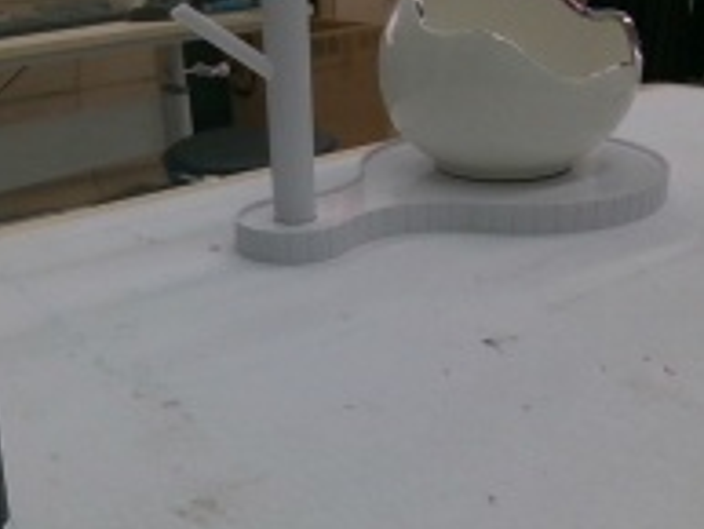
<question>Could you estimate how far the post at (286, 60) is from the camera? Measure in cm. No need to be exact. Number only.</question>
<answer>35</answer>
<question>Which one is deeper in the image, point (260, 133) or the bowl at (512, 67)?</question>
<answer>point (260, 133)</answer>
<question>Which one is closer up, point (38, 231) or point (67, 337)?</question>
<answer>point (67, 337)</answer>
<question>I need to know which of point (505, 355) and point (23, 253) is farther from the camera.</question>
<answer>point (23, 253)</answer>
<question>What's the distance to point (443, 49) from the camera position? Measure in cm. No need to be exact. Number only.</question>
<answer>39</answer>
